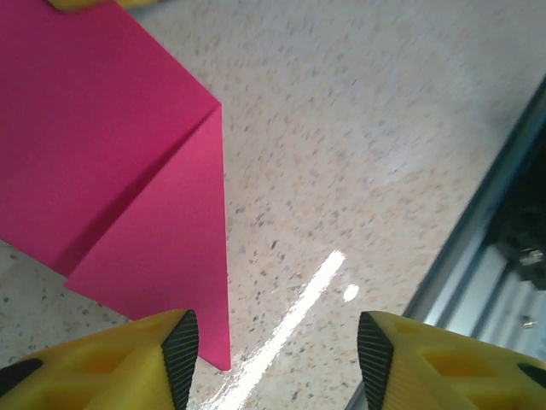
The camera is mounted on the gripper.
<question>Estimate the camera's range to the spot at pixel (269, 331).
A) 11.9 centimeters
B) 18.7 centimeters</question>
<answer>B</answer>
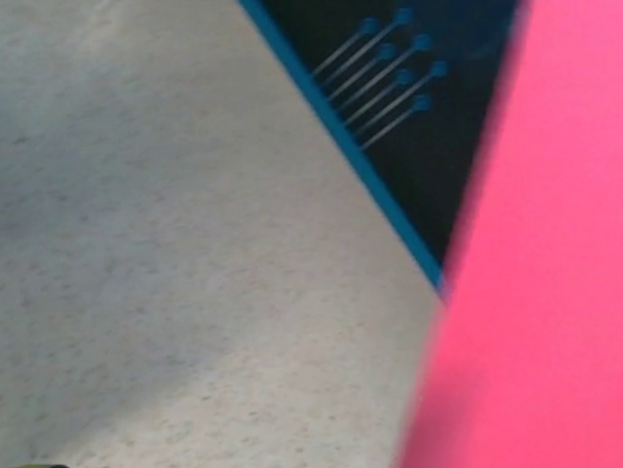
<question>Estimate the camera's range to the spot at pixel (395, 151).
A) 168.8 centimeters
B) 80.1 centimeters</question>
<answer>B</answer>
